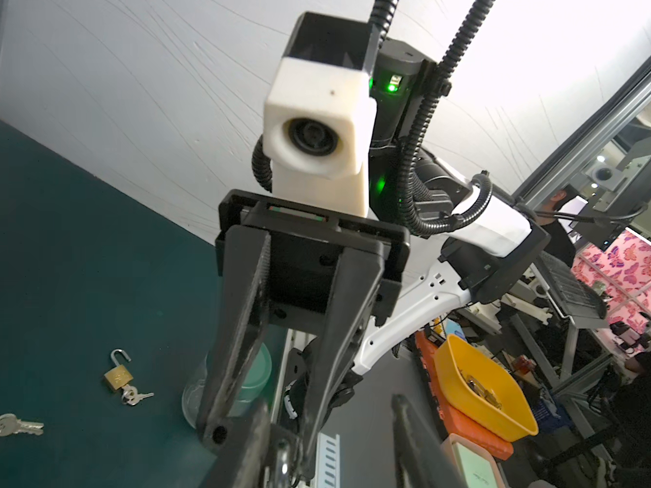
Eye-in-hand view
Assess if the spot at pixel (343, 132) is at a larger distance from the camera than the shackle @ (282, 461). yes
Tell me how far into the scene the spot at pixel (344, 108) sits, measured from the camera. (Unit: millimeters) 102 millimeters
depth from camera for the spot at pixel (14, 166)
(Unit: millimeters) 556 millimeters
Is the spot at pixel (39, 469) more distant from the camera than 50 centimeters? no
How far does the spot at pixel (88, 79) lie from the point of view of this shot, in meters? 0.623 meters
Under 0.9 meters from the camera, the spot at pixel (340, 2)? yes
